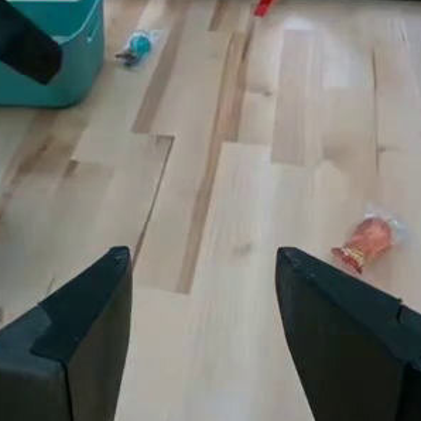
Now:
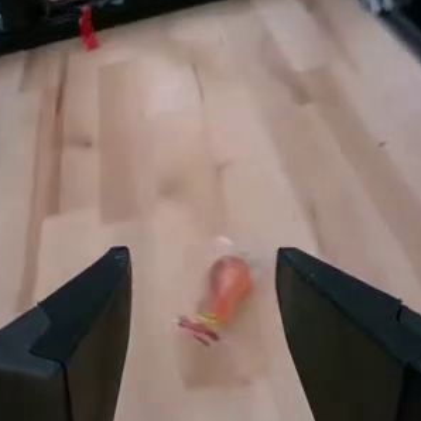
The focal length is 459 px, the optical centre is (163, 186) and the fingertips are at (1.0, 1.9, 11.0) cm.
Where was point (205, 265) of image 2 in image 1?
[357, 218]
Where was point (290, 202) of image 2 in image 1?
out of view
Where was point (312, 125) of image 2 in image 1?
out of view
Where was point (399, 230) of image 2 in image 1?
out of view
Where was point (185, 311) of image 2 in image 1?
[336, 245]
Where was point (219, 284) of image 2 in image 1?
[367, 235]
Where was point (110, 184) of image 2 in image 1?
[283, 132]
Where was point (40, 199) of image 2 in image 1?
[221, 125]
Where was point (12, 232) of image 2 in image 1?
[195, 143]
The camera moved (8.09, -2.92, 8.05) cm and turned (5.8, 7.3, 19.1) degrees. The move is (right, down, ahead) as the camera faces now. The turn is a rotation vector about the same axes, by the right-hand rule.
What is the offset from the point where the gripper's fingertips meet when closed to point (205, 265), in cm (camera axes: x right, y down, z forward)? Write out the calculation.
Match in image 1: (357, 218)
Lens distortion: small
Corrected for the turn = (357, 218) rotated by (-5.8, -7.3, -19.1) degrees = (300, 208)
Disparity in x = 300 - 205 = 95 px
Pixels from centre = 300 - 163 = 137 px
Depth = (focal length * move right - pixels from centre * move ahead) / disparity = (459 * 8.09 - 137 * 8.05) / 95 = (3713.31 - 1102.85) / 95 = 2610.46 / 95 = 27.5 cm
Right of the camera = (x - centre x) * depth / focal length = (205 - 163) * 27.5 / 459 = 2.5 cm
Down from the camera = (y - centre y) * depth / focal length = (265 - 186) * 27.5 / 459 = 4.7 cm
From the fingertips = (right, down, depth) - fingertips = (2.5, 4.7, 27.5) - (1.0, 1.9, 11.0) = (1.5, 2.8, 16.5) cm
Would closing now pinch that exact spot? no
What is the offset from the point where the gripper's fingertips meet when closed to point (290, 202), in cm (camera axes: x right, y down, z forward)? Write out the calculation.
Match in image 1: out of view, so can't triangulate
Depth by eye: about 29.9 cm
Right of the camera = (x - centre x) * depth / focal length = (290 - 163) * 29.9 / 459 = 8.3 cm
Down from the camera = (y - centre y) * depth / focal length = (202 - 186) * 29.9 / 459 = 1.0 cm
From the fingertips = (right, down, depth) - fingertips = (8.3, 1.0, 29.9) - (1.0, 1.9, 11.0) = (7.3, -0.9, 18.9) cm
Would closing now pinch that exact spot? no
